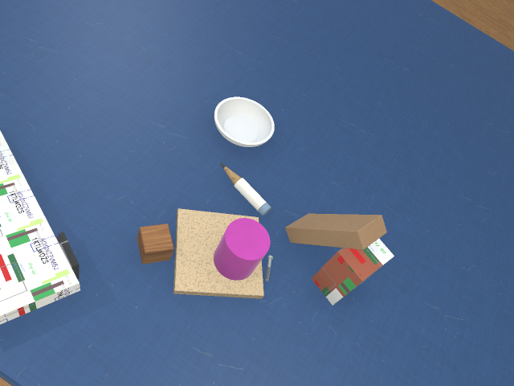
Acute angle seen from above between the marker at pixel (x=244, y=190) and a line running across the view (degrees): 45
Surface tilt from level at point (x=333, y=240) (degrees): 90
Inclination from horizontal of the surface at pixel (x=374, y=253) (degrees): 0
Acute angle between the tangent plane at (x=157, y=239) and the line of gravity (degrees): 90
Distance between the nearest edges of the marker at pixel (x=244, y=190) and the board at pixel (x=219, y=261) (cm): 0.8
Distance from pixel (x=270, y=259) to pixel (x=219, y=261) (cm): 7.2
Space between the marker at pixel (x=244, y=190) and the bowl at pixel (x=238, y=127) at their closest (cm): 3.3
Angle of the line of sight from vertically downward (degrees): 38
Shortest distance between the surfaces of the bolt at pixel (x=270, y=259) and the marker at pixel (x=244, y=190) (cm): 5.4
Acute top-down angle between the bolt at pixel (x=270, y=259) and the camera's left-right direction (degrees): 81
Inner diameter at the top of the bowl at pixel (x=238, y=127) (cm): 7.7
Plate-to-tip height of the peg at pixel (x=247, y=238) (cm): 5.3
